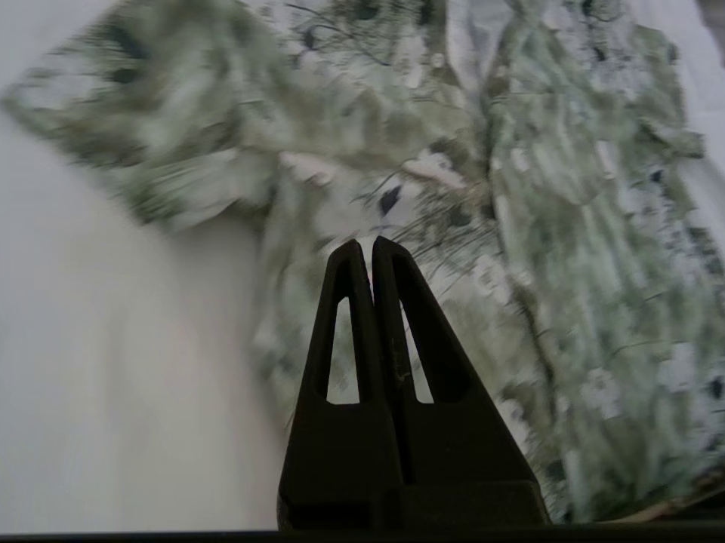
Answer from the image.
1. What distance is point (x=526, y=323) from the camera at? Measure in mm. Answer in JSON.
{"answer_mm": 401}
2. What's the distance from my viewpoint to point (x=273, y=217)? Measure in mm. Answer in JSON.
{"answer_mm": 300}
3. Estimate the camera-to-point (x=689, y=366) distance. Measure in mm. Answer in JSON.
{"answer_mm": 464}
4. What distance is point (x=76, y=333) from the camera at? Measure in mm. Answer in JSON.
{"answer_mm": 263}
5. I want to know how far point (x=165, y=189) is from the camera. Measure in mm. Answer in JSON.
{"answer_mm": 273}
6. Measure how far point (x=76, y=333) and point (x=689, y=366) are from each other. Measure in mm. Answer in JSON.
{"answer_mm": 503}
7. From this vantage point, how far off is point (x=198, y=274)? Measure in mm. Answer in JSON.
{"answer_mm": 305}
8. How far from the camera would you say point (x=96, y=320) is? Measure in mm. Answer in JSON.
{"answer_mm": 270}
